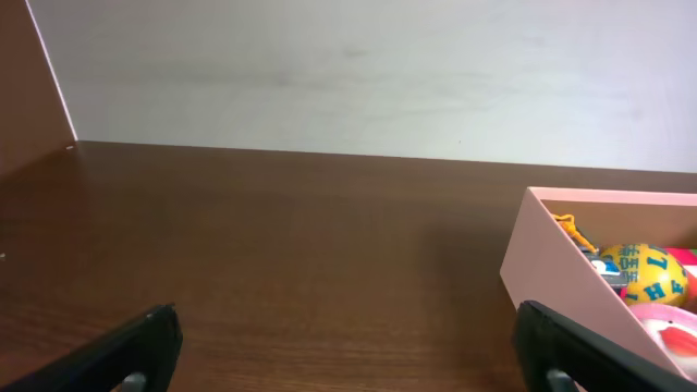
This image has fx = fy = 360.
Give the horizontal offset in the image from the fingertips to the ball. No need to be exact.
Answer: 25 cm to the right.
How far into the scene is the ball, counting from the camera? No need to be exact.
Answer: ~28 cm.
